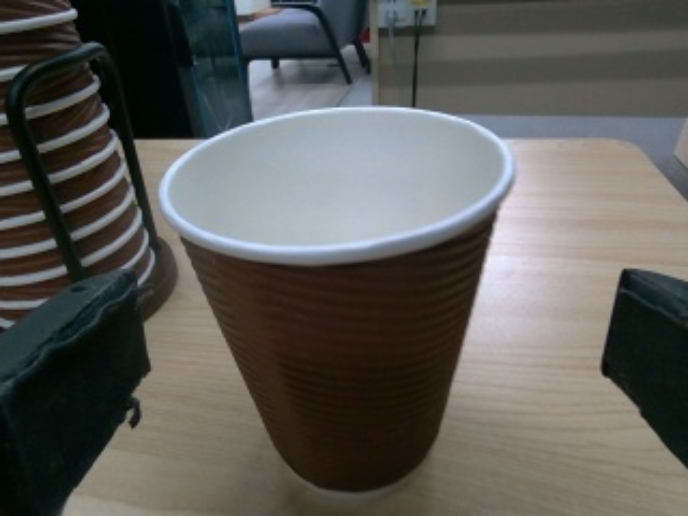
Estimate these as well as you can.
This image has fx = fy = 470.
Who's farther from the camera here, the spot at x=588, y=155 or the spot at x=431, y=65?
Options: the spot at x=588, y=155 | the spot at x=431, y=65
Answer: the spot at x=431, y=65
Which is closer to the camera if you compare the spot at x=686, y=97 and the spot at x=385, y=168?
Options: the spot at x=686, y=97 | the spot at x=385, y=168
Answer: the spot at x=385, y=168
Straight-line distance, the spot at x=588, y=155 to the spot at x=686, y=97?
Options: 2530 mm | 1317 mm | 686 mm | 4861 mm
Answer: 1317 mm
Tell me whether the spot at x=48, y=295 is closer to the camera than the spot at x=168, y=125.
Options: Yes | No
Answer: Yes
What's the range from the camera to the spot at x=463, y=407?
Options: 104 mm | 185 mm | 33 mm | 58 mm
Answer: 185 mm
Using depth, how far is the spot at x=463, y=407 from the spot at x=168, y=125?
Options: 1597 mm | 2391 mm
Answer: 1597 mm
